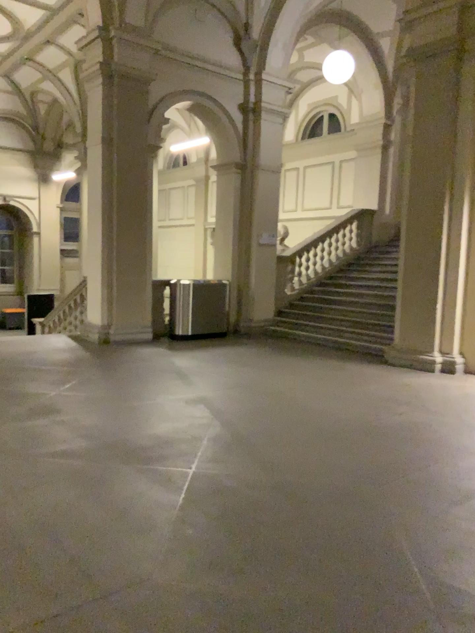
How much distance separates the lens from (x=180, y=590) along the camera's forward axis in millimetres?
2166

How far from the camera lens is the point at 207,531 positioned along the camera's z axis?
8.66 ft

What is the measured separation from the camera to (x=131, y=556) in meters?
2.40

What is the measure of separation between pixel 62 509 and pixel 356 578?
60.7 inches

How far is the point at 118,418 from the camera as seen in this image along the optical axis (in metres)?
4.41

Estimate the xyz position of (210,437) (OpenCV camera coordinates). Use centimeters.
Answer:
(-20, 98, 403)

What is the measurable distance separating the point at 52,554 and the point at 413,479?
220 cm

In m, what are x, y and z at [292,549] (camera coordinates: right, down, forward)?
(0.26, 1.14, 2.51)

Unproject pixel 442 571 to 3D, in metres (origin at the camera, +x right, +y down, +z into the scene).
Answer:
(0.93, 1.18, 2.38)

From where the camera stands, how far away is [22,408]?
4559mm

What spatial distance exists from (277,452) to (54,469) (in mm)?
1506

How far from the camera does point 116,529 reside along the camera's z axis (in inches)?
103

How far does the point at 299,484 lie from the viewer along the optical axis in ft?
10.6

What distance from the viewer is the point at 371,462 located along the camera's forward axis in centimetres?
365

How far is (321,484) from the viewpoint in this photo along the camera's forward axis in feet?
10.7
